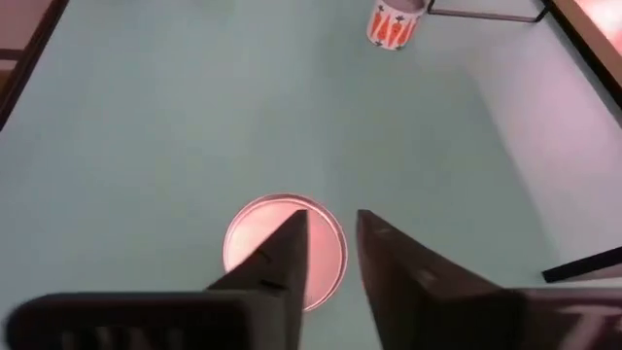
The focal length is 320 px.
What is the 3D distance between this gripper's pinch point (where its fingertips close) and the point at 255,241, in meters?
0.074

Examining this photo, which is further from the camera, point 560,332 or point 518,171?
point 518,171

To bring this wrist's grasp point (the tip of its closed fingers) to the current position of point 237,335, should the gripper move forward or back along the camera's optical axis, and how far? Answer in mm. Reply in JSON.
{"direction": "back", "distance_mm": 74}

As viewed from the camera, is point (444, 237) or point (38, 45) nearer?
point (444, 237)

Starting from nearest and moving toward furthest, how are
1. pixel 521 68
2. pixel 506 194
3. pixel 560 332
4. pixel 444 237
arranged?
1. pixel 560 332
2. pixel 444 237
3. pixel 506 194
4. pixel 521 68

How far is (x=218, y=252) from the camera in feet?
0.843

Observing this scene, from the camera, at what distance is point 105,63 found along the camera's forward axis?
0.338 meters

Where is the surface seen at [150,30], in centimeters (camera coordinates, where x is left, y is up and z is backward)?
(19.1, 16.8, -37.3)

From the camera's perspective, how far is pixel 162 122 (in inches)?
12.26

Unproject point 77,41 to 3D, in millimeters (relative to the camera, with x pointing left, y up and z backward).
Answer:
(260, 145, -347)

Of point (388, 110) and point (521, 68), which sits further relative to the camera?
point (521, 68)

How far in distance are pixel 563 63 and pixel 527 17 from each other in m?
0.116

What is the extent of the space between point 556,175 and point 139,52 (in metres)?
0.494

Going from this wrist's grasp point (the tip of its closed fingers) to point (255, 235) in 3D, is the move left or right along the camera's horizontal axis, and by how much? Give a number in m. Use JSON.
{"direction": "left", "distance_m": 0.040}

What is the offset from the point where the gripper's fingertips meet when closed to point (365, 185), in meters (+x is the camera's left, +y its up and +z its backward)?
(-0.044, 0.006, -0.202)

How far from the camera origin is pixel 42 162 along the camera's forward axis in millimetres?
272

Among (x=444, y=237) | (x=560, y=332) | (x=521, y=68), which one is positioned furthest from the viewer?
(x=521, y=68)

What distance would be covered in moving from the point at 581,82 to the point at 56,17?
69.8 centimetres

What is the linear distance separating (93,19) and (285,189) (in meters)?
0.311

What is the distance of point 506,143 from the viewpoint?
37.1 centimetres

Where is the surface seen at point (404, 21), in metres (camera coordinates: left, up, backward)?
(-0.118, 0.186, -0.390)

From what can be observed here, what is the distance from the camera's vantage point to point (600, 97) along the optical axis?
0.444 metres

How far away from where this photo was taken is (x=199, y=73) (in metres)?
0.351

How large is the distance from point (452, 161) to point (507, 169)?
0.067m

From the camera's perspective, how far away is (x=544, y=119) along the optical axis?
0.404 metres

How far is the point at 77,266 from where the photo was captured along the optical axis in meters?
0.237

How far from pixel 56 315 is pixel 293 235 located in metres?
0.054
